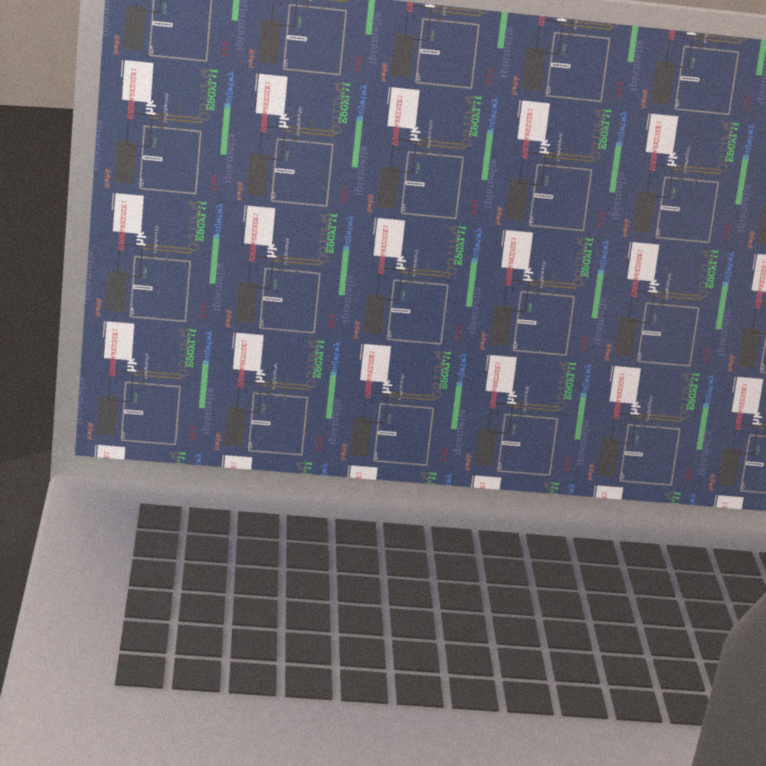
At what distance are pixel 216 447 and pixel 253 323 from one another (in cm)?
5.3

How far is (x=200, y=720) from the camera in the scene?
586 mm

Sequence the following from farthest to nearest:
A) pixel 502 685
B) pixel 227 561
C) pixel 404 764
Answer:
pixel 227 561
pixel 502 685
pixel 404 764

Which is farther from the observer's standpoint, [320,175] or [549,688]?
[320,175]

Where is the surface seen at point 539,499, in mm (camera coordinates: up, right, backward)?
(-47, 63, -722)

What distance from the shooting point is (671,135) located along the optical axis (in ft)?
2.252

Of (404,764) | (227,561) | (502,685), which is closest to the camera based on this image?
(404,764)

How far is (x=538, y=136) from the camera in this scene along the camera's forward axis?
0.683 m

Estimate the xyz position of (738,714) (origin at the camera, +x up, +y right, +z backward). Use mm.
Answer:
(-63, 67, -339)

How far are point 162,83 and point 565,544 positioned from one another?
237 millimetres

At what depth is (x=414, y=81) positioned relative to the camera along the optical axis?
674mm

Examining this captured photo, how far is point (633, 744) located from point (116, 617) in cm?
18.5

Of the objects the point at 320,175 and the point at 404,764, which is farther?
the point at 320,175

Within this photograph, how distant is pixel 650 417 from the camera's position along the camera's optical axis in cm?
71.6

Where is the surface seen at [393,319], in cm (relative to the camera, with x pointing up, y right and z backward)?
(2.5, 0.4, -69.8)

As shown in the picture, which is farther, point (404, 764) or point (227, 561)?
point (227, 561)

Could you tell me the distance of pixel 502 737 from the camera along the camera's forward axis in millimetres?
597

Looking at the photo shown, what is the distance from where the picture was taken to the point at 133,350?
694 millimetres

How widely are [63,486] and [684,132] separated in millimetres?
277

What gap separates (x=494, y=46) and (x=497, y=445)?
0.516 ft

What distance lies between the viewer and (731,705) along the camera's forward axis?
342mm

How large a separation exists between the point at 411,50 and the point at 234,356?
136mm

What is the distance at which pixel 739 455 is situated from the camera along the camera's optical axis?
2.370ft
